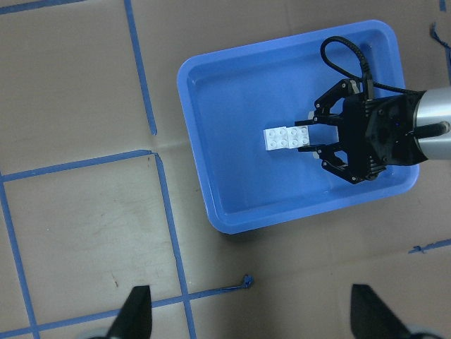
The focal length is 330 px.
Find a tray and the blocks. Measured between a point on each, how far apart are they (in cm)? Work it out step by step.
Tray: at (282, 218), depth ≈ 49.6 cm
Blocks: at (286, 138), depth ≈ 49.7 cm
Difference across the image ≈ 12.2 cm
Depth difference = 49.7 - 49.6 = 0.1 cm
Total distance = √(difference across the image² + depth difference²) = √(12.2² + 0.1²) = 12.2 cm
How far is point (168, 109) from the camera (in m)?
0.504
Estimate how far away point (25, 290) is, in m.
0.506
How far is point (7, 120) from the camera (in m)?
0.489
